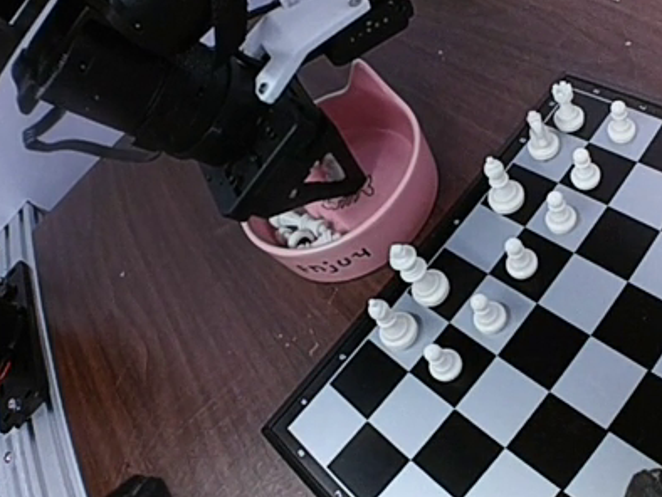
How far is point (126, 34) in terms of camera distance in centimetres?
20.3

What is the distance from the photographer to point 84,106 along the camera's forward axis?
229mm

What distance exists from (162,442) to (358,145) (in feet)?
0.79

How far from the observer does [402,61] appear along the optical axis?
430mm

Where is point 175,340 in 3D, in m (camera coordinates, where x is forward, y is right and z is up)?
(0.392, -0.110, -0.065)

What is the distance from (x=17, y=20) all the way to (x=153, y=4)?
0.06 m

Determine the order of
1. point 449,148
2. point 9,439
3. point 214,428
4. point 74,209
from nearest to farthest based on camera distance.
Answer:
1. point 214,428
2. point 449,148
3. point 9,439
4. point 74,209

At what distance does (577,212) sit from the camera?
0.27 metres

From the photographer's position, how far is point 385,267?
0.34 meters

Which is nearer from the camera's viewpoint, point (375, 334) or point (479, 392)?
point (479, 392)

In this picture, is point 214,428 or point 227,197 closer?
point 227,197

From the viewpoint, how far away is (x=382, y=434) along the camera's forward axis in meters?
0.26

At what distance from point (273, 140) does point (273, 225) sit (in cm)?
10.4

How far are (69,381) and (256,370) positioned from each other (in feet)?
0.64

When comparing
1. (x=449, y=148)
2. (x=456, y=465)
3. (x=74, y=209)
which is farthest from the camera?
(x=74, y=209)

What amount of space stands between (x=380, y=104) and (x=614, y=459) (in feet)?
0.84

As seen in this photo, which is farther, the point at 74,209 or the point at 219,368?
the point at 74,209

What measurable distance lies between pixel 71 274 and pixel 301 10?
36.6 cm

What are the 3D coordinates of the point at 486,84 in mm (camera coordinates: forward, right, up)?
(372, 106, 113)

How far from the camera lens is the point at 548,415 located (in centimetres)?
22.8

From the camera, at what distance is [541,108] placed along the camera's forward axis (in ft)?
1.04

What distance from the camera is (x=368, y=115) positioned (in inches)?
14.86

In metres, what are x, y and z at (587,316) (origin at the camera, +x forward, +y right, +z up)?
(0.241, 0.116, -0.032)
